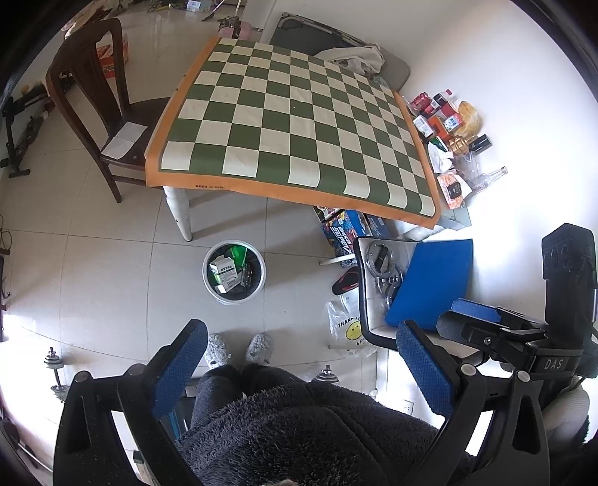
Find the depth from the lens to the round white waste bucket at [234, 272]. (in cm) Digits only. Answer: 82.2
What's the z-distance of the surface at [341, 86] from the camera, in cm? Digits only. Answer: 68.0
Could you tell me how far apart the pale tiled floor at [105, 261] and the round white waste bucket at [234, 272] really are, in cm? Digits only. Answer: 74.4
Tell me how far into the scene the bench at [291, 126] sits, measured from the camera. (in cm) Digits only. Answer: 52.3
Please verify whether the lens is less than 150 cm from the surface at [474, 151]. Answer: Yes
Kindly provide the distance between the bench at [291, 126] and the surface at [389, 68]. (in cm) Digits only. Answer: 125.7
